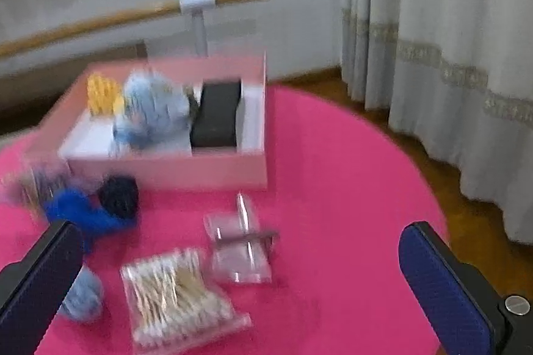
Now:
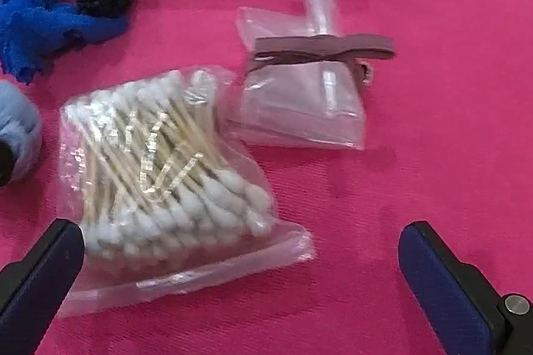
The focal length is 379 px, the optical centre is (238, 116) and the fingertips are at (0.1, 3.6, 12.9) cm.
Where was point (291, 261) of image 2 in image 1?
[243, 328]
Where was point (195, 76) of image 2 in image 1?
[187, 252]
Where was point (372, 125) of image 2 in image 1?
[276, 269]
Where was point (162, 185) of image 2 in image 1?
[182, 302]
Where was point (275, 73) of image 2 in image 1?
[226, 249]
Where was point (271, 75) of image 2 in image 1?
[224, 250]
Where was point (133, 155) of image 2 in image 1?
[165, 291]
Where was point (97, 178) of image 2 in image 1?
[148, 304]
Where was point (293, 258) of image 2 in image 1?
[244, 327]
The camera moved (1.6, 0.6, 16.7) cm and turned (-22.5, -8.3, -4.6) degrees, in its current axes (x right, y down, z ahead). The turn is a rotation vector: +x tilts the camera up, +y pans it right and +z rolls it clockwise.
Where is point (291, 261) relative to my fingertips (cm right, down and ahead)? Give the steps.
In image 1: (243, 328)
Lens distortion: too large to triangulate
Depth ≈ 11.0 cm
Right of the camera ≈ 1.6 cm
Down from the camera ≈ 4.5 cm
From the fingertips = (right, down, depth) − fingertips = (1.6, 4.5, 11.0) − (0.1, 3.6, 12.9) = (1.5, 0.9, -1.9) cm
Would closing now pinch that exact spot? yes
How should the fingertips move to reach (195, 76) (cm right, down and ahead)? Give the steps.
In image 1: (187, 252)
Lens distortion: too large to triangulate
Depth ≈ 14.6 cm
Right of the camera = (x − centre x) × depth ÷ focal length = (195 − 238) × 14.6 ÷ 379 = -1.7 cm
Down from the camera = (y − centre y) × depth ÷ focal length = (76 − 116) × 14.6 ÷ 379 = -1.5 cm
From the fingertips = (right, down, depth) − fingertips = (-1.7, -1.5, 14.6) − (0.1, 3.6, 12.9) = (-1.8, -5.1, 1.7) cm
Would closing now pinch that exact spot? no
